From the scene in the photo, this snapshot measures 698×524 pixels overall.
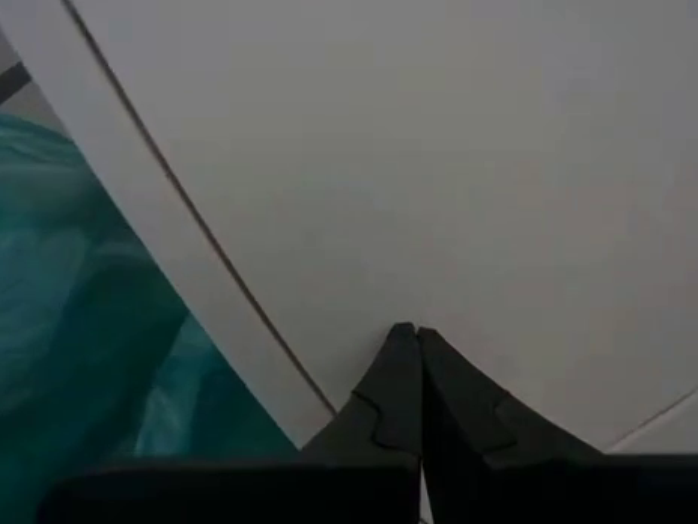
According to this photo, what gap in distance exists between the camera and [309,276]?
4.25 inches

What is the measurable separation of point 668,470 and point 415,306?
0.273 ft

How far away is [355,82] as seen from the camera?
4.07 inches

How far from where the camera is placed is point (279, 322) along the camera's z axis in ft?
0.355

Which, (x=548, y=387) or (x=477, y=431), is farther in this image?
(x=548, y=387)

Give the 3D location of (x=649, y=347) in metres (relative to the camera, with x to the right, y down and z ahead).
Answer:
(0.092, 0.026, 0.142)

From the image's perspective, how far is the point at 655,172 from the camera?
0.425ft

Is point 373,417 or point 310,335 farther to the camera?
point 310,335

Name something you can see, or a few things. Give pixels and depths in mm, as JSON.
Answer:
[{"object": "white flat panel", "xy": [495, 173], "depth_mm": 116}]

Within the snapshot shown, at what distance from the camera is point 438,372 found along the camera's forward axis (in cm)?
8.2

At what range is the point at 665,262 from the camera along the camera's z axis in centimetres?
13.7

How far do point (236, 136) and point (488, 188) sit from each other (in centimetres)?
5.9

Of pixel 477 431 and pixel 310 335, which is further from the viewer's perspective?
pixel 310 335

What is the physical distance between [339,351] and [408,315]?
0.73 inches

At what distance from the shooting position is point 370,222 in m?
0.110

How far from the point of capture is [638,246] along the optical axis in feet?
0.436

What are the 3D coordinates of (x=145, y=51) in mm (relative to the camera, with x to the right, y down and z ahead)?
(-37, -38, 91)
